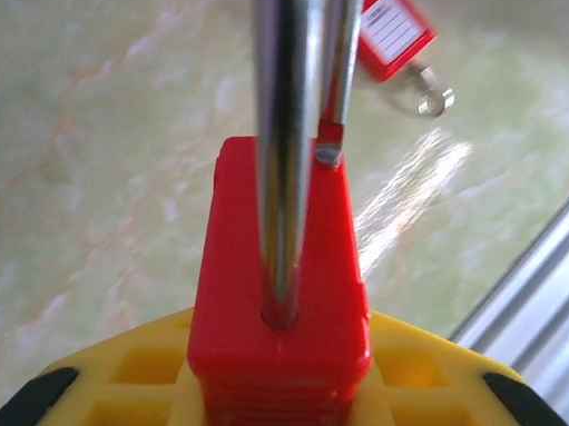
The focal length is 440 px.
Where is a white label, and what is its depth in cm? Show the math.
Position in the image: (389, 27)
Edges: (371, 6), (406, 48)
Size in pixels = sqrt((406 - 371)^2 + (48 - 6)^2) = 55 px
True size: about 3.0 cm
Distance = focal length * true size / size in pixels = 440 * 3.0 / 55 = 24.0 cm
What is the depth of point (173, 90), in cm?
24.7
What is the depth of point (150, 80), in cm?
24.5
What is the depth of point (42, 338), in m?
0.242
